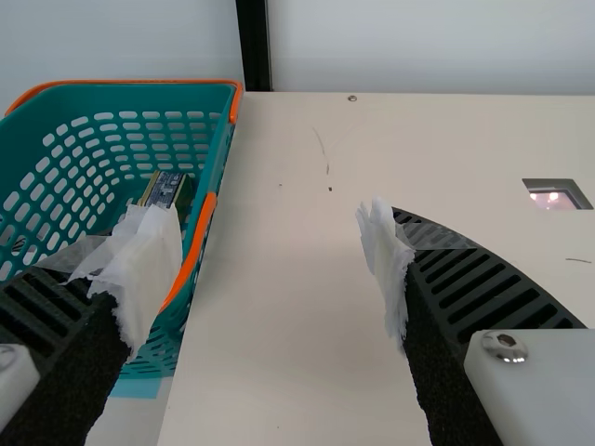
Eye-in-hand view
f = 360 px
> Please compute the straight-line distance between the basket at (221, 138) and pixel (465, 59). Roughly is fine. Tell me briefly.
The actual distance between the basket at (221, 138) and pixel (465, 59) is close to 43 cm.
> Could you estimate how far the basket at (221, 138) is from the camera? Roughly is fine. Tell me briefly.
From the viewpoint of this photo, the basket at (221, 138) is 39 cm away.
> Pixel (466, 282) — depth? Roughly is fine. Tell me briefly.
The distance from the camera to pixel (466, 282) is 9 cm.
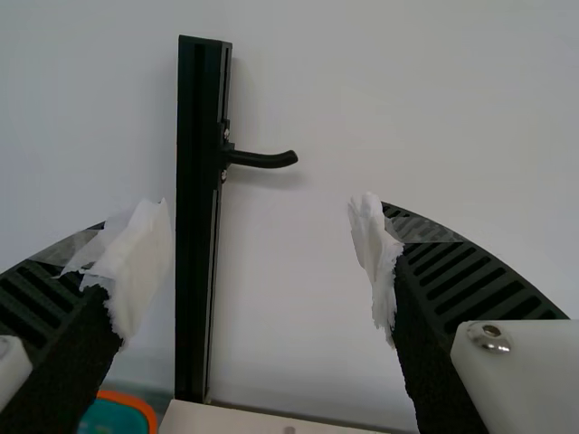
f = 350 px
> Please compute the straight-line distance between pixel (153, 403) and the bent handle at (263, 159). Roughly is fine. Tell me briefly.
The actual distance between pixel (153, 403) and the bent handle at (263, 159) is close to 45 cm.
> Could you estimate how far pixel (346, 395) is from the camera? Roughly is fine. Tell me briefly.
From the viewpoint of this photo, pixel (346, 395) is 53 cm away.
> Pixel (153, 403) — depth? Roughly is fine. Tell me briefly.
The distance from the camera to pixel (153, 403) is 56 cm.
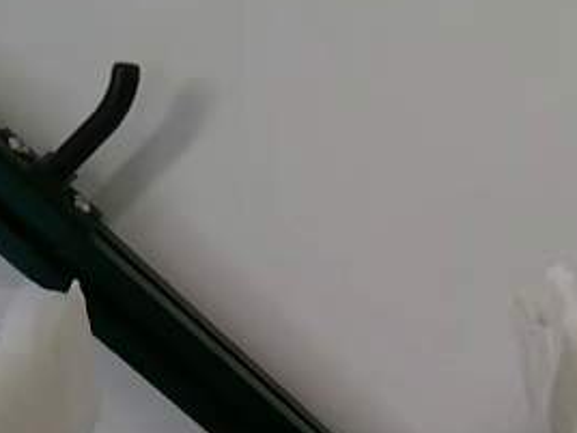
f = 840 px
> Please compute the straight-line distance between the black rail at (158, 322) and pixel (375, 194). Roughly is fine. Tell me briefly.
The actual distance between the black rail at (158, 322) and pixel (375, 194) is close to 15 cm.
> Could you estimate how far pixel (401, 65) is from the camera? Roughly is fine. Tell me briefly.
From the viewpoint of this photo, pixel (401, 65) is 50 cm away.
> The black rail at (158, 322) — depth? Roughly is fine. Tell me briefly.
The distance from the camera to the black rail at (158, 322) is 49 cm.
